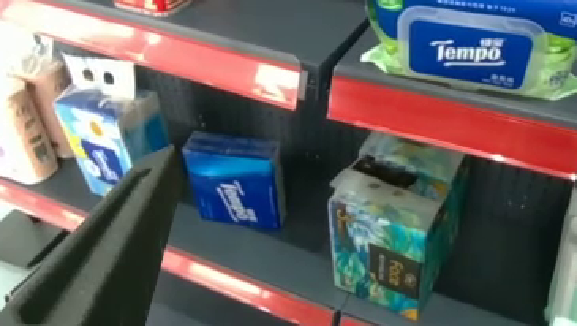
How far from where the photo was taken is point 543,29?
1.151 feet

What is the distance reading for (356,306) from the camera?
0.672m

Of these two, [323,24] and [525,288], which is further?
[525,288]

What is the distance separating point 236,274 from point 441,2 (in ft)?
1.576

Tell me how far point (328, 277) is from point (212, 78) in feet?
1.128

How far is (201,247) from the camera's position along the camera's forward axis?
0.761m

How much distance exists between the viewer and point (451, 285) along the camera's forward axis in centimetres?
69.6

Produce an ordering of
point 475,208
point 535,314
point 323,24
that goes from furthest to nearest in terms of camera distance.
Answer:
1. point 475,208
2. point 535,314
3. point 323,24

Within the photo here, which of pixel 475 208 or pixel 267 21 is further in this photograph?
pixel 475 208

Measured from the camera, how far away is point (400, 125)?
0.428 m

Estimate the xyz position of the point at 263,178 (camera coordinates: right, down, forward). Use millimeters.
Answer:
(-33, 22, 718)

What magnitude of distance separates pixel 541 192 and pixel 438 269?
21.4 centimetres

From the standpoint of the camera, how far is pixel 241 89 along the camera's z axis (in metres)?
0.480

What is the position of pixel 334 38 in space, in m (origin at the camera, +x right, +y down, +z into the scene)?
(0.043, -0.113, 0.482)

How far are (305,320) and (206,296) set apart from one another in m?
0.418

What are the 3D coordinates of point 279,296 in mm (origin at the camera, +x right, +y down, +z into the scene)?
(-12, 180, 695)

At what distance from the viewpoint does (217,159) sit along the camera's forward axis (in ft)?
2.381

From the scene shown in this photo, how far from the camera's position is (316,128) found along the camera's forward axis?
86.6 centimetres

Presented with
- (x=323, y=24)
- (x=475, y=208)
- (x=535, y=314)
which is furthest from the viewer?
(x=475, y=208)

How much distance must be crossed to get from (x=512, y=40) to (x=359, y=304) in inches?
16.60

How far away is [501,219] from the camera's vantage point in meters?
0.789

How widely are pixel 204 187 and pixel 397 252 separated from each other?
30.1 centimetres

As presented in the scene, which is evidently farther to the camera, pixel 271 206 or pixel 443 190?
pixel 271 206
